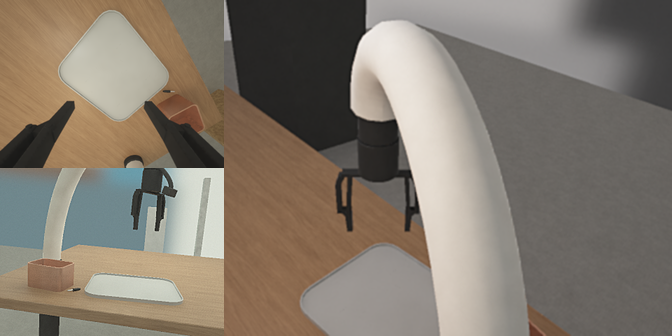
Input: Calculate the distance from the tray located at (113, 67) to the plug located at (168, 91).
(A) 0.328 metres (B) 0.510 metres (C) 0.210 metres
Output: C
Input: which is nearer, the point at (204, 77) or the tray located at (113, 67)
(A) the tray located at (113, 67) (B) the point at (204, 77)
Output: A
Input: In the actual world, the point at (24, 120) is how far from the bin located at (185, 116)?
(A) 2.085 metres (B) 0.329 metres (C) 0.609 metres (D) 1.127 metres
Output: C
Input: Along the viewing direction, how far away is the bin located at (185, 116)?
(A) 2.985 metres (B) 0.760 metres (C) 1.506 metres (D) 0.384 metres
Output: D
